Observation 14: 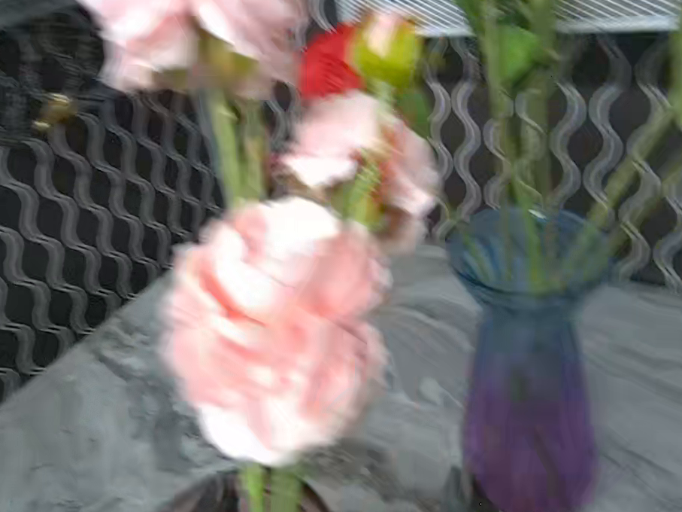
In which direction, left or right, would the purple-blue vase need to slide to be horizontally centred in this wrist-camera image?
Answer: Left.
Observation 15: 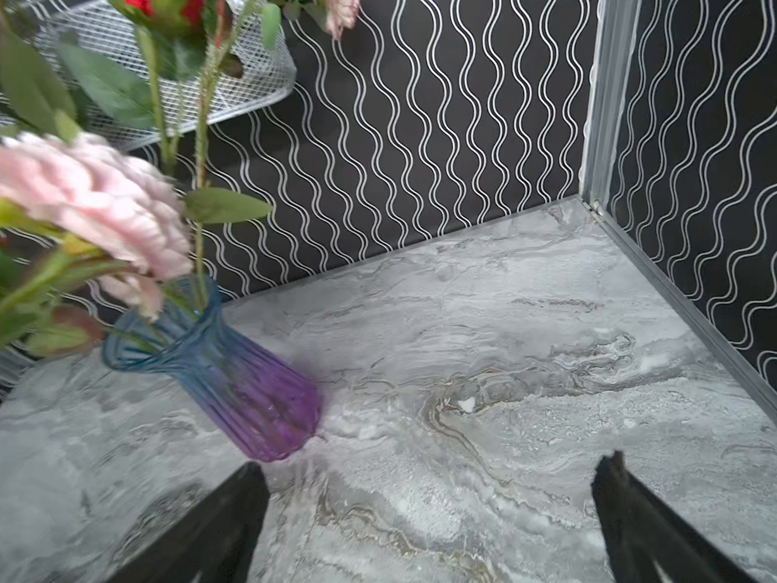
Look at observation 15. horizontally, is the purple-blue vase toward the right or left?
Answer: Left.
